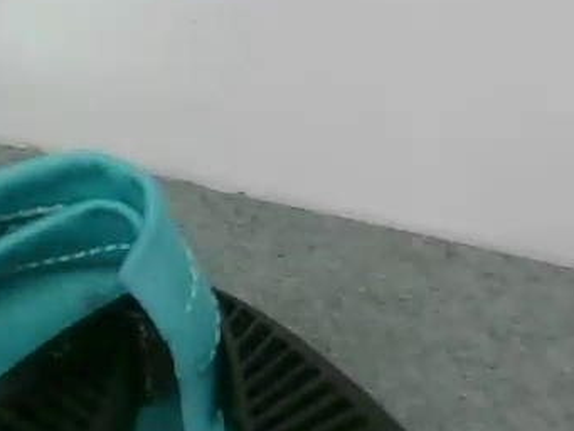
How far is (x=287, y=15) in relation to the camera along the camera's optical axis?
45.1 cm

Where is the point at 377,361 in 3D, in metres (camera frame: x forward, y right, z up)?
(0.494, 0.057, -0.092)

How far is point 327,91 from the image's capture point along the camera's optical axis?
497 mm

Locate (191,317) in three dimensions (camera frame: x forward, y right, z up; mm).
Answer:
(118, -15, -16)

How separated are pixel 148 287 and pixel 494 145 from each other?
46.3cm

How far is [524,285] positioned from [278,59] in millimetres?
263

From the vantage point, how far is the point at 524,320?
1.856ft

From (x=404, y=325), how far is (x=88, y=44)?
277mm

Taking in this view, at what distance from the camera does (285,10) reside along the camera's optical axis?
44.8 centimetres

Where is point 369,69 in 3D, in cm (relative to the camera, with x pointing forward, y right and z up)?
(48.6, 5.3, 9.4)

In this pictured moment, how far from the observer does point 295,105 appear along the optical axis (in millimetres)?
504

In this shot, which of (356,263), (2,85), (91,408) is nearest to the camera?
(91,408)

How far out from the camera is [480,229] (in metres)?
0.61

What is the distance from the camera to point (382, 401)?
0.48 m

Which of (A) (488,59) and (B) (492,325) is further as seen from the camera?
(B) (492,325)

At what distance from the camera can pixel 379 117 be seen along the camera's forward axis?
0.52 metres

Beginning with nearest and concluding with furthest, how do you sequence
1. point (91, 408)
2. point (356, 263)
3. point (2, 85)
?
point (91, 408) → point (2, 85) → point (356, 263)

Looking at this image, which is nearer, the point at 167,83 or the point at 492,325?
the point at 167,83

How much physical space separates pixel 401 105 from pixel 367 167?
0.197 ft

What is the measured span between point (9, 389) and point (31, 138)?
1.431 feet

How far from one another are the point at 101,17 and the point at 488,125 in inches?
10.62

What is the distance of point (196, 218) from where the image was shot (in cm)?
51.0

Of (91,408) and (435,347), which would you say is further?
(435,347)
